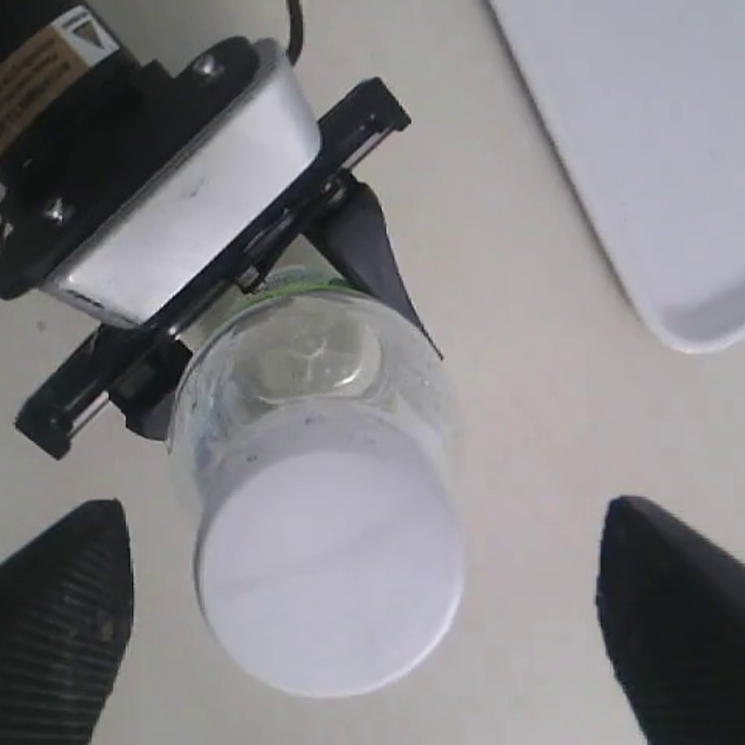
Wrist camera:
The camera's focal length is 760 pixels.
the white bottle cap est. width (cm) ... 4.1
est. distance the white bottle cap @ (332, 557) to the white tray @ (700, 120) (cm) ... 34.3
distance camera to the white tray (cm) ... 37.9
